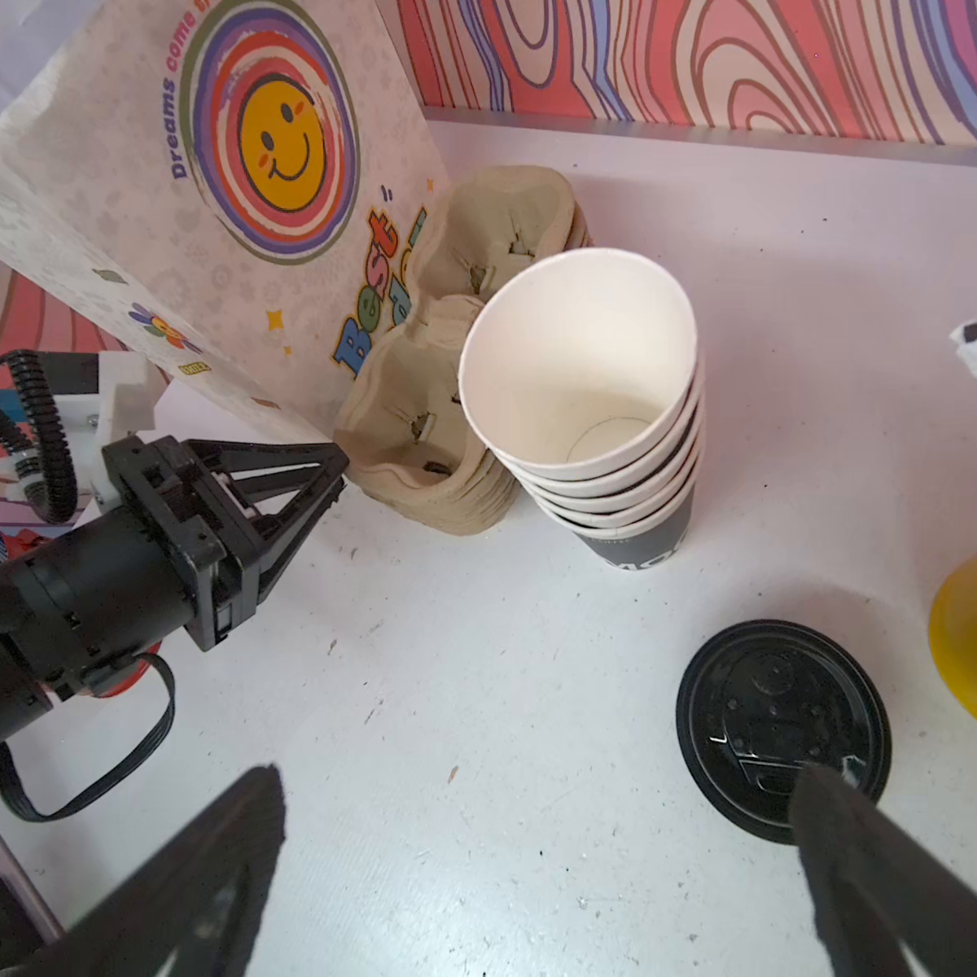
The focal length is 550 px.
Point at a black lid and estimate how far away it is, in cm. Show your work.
Pixel: (777, 700)
Edges: (691, 771), (868, 679)
Apparent span = sqrt((868 - 691)**2 + (771 - 679)**2) = 199 px
Real span ~ 9.2 cm
Depth = focal length * real span / apparent span = 550 * 9.2 / 199 = 25.4 cm
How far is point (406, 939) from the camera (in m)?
0.308
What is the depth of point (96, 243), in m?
0.238
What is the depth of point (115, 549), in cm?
22.4
